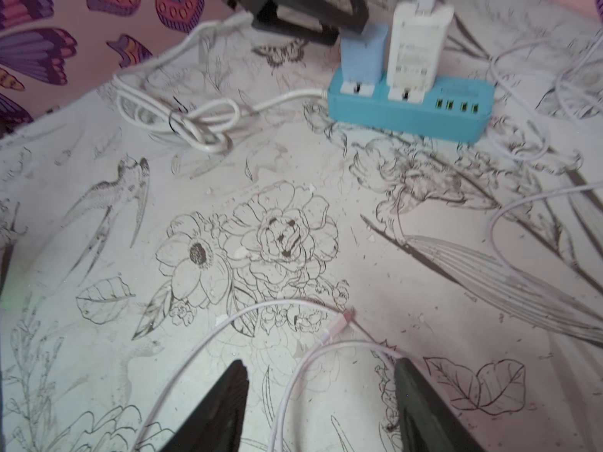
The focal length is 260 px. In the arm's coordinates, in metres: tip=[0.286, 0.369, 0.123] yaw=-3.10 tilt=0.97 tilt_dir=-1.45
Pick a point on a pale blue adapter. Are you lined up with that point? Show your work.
Pale blue adapter: at (362, 47)
Where the gripper would land if it went straight down: (337, 377)
Gap right in the image: about 0.033 m
Gap up in the image: about 0.251 m
Image right, in the arm's axes = (cos(yaw), sin(yaw)) = (cos(-3.10), sin(-3.10)) = (-0.999, -0.042)
Image up, in the arm's axes = (-sin(yaw), cos(yaw)) = (0.042, -0.999)
Move = gap right * image right + gap up * image up = 0.033 * (-0.999, -0.042) + 0.251 * (0.042, -0.999) = (-0.022, -0.252) m
Goal = tip + move = (0.286, 0.369) + (-0.022, -0.252) = (0.264, 0.117) m
Distance to move = sqrt((-0.022)^2 + (-0.252)^2) = 0.253 m
Lined up (within 0.02 m)? 0.253 >= 0.02, so no
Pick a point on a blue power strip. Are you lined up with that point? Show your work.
Blue power strip: at (453, 113)
Where the gripper would land if it went straight down: (337, 377)
Gap right in the image: about 0.116 m
Gap up in the image: about 0.204 m
Image right, in the arm's axes = (cos(yaw), sin(yaw)) = (cos(-3.10), sin(-3.10)) = (-0.999, -0.042)
Image up, in the arm's axes = (-sin(yaw), cos(yaw)) = (0.042, -0.999)
Move = gap right * image right + gap up * image up = 0.116 * (-0.999, -0.042) + 0.204 * (0.042, -0.999) = (-0.107, -0.209) m
Goal = tip + move = (0.286, 0.369) + (-0.107, -0.209) = (0.179, 0.160) m
Distance to move = sqrt((-0.107)^2 + (-0.209)^2) = 0.235 m
Lined up (within 0.02 m)? 0.235 >= 0.02, so no
